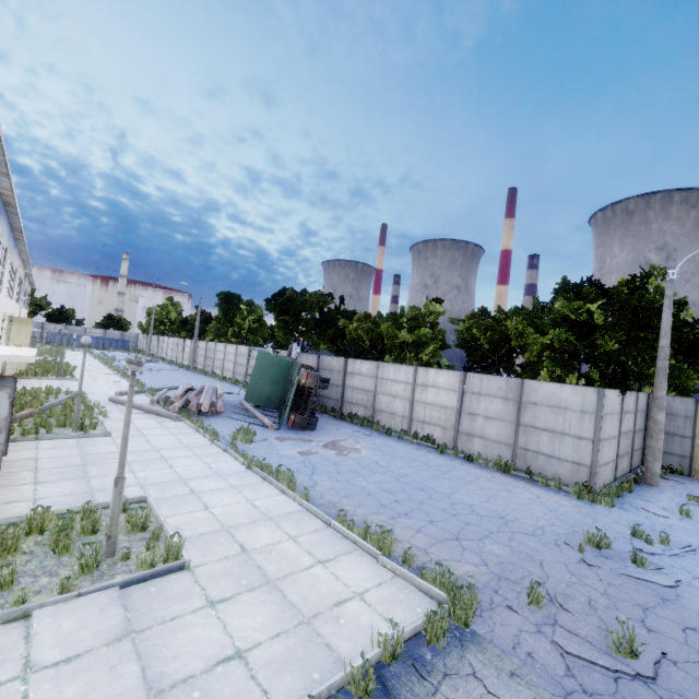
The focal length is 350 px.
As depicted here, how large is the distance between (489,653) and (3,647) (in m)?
6.05

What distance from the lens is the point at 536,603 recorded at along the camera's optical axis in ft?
19.2

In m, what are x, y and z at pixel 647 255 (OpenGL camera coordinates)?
(60.89, 19.33, -71.50)

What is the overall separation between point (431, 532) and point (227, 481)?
5597 millimetres

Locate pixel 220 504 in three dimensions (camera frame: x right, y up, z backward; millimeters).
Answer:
(-3084, -3683, -8328)

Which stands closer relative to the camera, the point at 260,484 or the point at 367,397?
the point at 260,484

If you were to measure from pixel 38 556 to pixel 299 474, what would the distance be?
6322 millimetres

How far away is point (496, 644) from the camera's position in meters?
4.98

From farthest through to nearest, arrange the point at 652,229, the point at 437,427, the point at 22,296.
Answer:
the point at 652,229
the point at 22,296
the point at 437,427

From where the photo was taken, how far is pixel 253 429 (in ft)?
49.2

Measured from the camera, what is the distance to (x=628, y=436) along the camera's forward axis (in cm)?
1565

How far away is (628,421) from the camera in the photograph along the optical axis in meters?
15.5

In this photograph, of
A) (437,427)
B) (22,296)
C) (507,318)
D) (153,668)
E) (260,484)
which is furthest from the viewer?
(22,296)

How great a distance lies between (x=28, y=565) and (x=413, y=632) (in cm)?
601

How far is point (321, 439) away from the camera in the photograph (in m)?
15.7

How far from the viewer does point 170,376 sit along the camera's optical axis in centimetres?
3400

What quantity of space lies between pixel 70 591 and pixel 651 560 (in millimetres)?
11376

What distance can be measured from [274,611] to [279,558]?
131cm

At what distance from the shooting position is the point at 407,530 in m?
8.10

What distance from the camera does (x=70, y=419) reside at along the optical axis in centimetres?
1308

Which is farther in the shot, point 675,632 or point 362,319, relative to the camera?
point 362,319

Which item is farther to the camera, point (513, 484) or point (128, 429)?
point (513, 484)

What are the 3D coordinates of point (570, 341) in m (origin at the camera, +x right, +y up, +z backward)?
(9.83, 0.36, -15.53)
